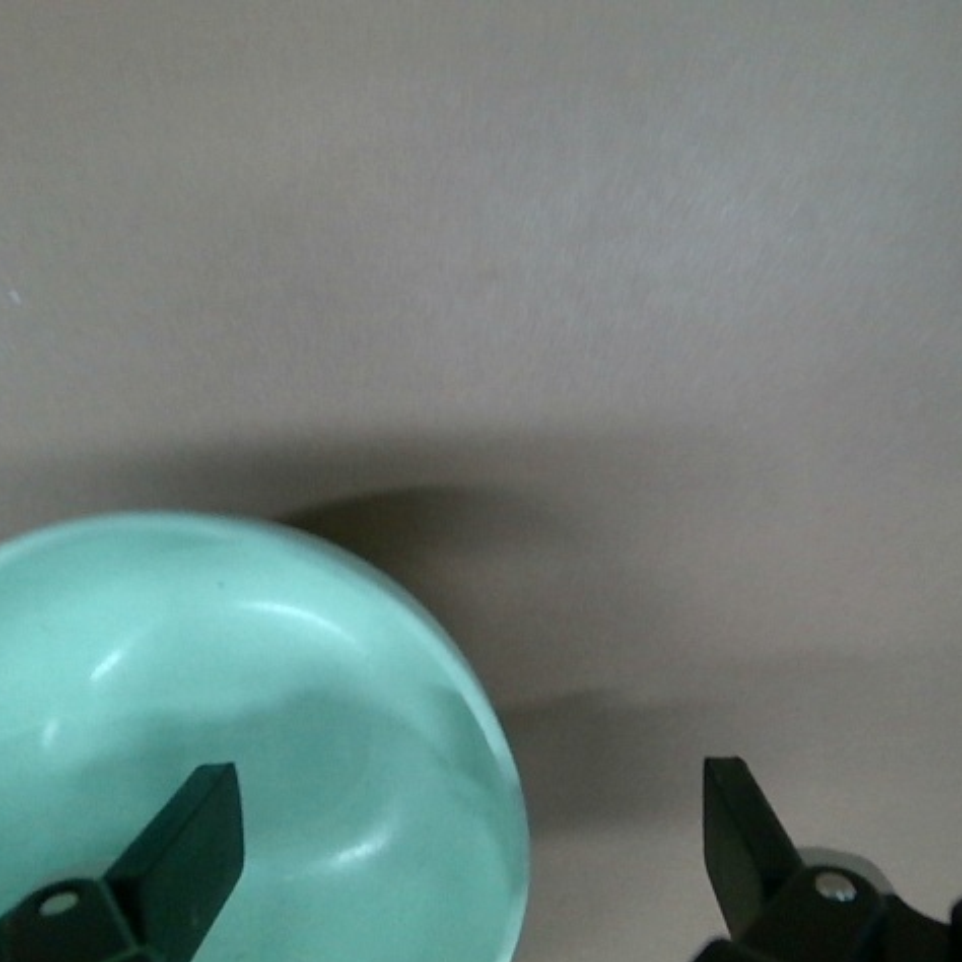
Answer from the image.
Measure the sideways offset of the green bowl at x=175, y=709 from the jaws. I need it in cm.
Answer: 7.3 centimeters left.
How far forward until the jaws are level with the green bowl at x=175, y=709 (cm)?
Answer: Roughly 2.5 centimeters.
